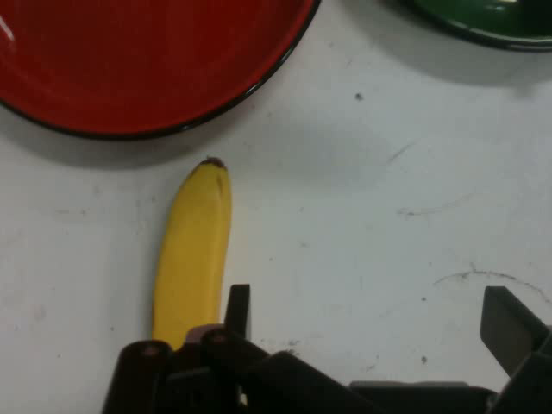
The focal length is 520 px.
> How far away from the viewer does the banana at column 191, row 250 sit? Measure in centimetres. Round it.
Approximately 29 centimetres
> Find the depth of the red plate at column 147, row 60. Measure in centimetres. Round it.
Approximately 32 centimetres
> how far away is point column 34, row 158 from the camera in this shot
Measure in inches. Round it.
Approximately 13 inches
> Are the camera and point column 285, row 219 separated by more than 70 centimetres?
Nope
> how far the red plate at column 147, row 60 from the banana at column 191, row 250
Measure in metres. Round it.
Approximately 0.12 metres
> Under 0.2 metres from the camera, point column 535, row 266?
Nope
